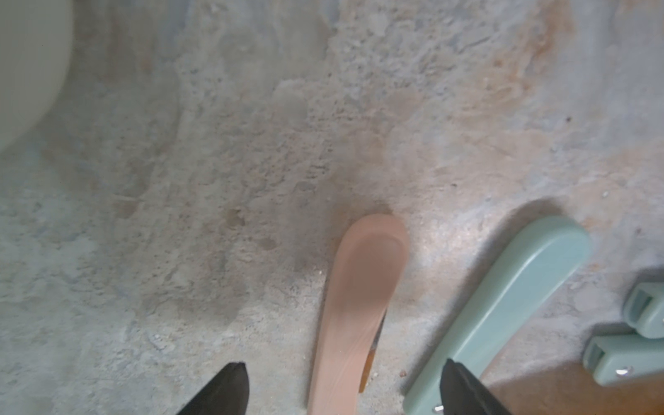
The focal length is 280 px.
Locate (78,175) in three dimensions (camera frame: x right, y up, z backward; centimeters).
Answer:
(-7.4, 0.9, -8.6)

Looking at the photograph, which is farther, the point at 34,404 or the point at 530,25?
the point at 34,404

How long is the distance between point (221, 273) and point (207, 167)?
0.035 metres

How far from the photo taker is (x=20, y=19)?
0.221 ft

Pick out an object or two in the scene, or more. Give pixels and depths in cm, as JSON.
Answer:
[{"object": "teal knife", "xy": [500, 311], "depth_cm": 9.7}]

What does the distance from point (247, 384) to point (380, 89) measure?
0.097 meters

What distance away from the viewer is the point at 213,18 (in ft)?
0.232

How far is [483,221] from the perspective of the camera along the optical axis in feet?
0.295

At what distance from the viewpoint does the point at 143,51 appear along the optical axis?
0.073 meters

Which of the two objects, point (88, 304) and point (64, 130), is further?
point (88, 304)

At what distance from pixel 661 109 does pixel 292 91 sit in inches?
4.17

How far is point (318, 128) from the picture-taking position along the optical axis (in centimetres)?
8.0

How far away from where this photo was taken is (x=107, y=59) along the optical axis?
0.241 ft

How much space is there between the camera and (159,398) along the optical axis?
12.2cm

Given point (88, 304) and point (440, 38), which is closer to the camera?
point (440, 38)

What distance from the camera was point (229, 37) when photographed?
0.072 m

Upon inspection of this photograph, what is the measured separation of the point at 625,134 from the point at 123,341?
0.184 meters

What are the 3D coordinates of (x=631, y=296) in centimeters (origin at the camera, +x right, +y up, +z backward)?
(11.5, -3.2, -10.0)
